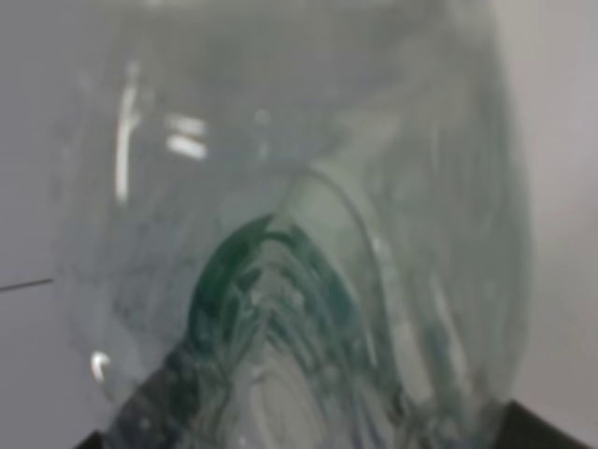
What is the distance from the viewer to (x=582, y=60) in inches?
8.99

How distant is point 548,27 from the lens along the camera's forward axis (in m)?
0.24

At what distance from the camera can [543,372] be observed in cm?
28.5

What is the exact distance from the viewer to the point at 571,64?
9.22 inches
